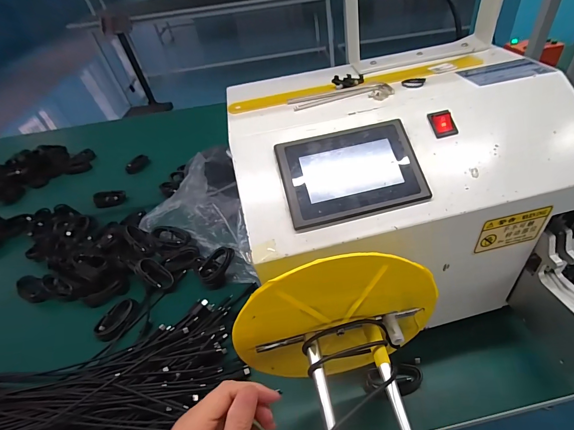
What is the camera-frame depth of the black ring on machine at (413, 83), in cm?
38.5
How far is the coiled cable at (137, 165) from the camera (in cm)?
90.4
